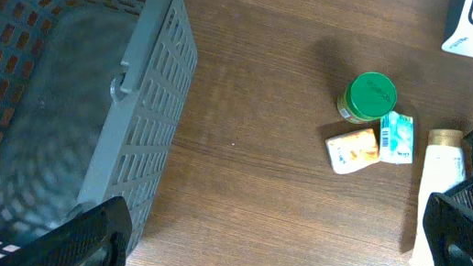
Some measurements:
[request] How far am I from the green-lidded jar at pixel (367, 101), measured at the fingertips?
A: 195 millimetres B: 61 millimetres C: 109 millimetres D: 350 millimetres
[reply] D
[request] Robot, how far forward along the gripper's pointing direction is the small teal packet at pixel (395, 150) from your fingertips?
A: 150 millimetres B: 308 millimetres
[reply] B
[request] Relative to where the hand is now, is the small teal packet at pixel (395, 150) left or right?
A: left B: right
[reply] B
